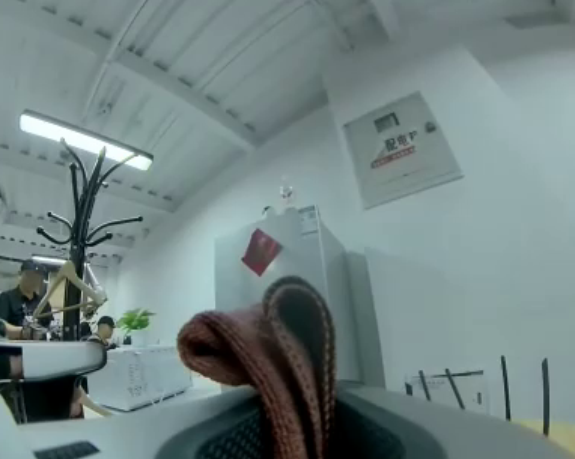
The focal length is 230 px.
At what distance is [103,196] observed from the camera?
8.163 ft

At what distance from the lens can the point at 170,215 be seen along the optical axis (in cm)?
311.5

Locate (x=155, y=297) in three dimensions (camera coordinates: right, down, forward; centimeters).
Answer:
(-188.4, 90.6, 288.7)

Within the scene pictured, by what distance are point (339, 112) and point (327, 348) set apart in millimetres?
1498

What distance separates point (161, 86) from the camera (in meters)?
1.47

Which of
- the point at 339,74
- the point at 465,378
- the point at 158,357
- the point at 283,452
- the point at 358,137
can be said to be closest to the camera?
the point at 283,452

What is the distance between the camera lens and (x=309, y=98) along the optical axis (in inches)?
73.53

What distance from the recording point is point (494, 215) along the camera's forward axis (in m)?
0.69

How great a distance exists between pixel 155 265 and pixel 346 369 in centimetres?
320.4

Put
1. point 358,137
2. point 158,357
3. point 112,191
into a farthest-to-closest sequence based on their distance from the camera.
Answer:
point 112,191
point 358,137
point 158,357

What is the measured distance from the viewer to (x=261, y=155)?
2086mm

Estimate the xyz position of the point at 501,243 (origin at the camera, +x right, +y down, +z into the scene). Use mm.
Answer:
(811, 22, 651)

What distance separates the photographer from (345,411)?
69 mm

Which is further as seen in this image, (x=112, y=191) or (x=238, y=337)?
(x=112, y=191)

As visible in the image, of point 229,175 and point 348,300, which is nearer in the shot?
point 348,300

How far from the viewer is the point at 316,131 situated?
171.5cm

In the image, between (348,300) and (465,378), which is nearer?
(465,378)

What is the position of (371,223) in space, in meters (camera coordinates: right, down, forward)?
(0.391, -0.034, 1.024)

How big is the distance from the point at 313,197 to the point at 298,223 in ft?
2.40

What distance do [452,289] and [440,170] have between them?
0.52 meters

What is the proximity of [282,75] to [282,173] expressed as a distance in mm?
790

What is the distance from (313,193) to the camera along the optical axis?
1564 mm

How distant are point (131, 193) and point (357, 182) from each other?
2.85m
